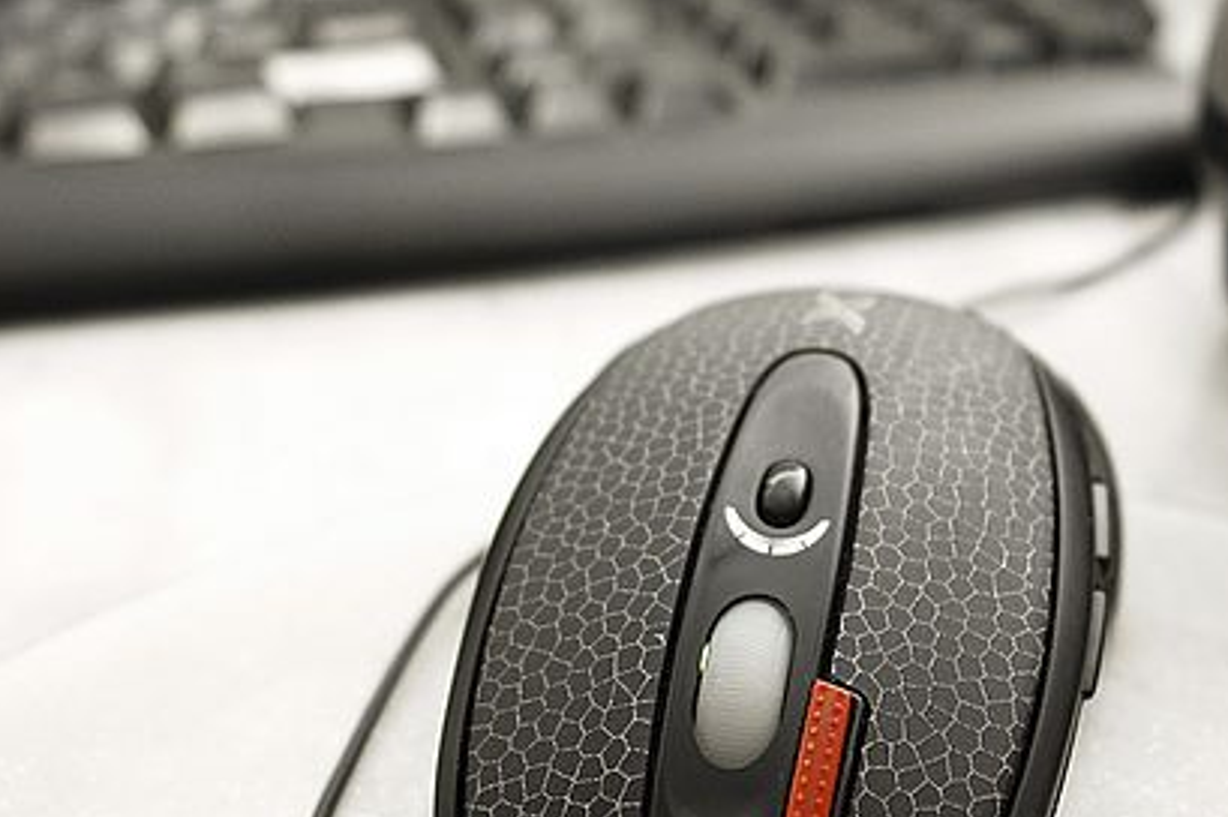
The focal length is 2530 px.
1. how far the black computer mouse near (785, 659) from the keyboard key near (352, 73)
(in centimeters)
25.1 cm
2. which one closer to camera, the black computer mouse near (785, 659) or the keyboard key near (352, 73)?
the black computer mouse
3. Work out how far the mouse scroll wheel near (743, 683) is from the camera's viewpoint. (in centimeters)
32.2 cm
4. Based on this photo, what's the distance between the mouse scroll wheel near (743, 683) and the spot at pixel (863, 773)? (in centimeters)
2.0 cm
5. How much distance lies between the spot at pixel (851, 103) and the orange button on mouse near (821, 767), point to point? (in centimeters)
24.9 cm
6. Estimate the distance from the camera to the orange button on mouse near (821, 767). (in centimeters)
31.6 cm
